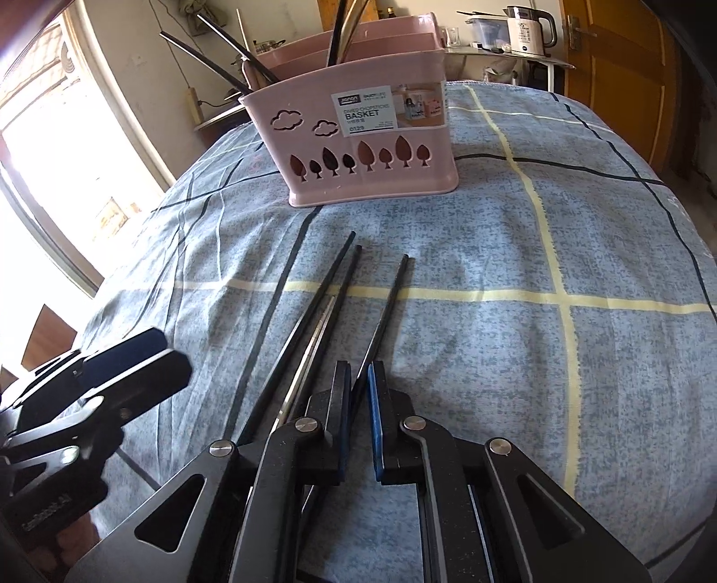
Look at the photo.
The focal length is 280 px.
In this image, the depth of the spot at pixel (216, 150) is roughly 17.9 in.
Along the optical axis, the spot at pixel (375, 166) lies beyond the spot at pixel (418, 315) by 2.0 in.
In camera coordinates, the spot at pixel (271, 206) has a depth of 9.2 in.
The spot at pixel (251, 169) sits 12.1 in from the camera.
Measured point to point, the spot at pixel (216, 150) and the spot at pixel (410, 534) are 25.1 in apart.
